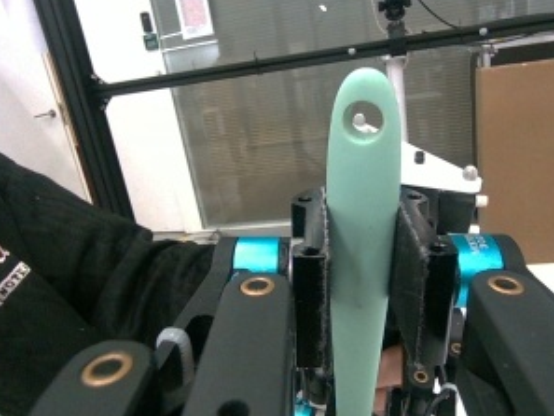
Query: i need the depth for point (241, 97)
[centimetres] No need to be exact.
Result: 256 cm
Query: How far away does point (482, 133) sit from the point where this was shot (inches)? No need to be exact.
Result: 63 in
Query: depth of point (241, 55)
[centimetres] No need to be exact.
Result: 245 cm
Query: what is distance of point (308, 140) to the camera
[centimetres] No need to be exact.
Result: 254 cm
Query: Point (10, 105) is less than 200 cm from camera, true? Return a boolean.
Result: False
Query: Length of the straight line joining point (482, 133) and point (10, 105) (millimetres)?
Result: 2623 mm
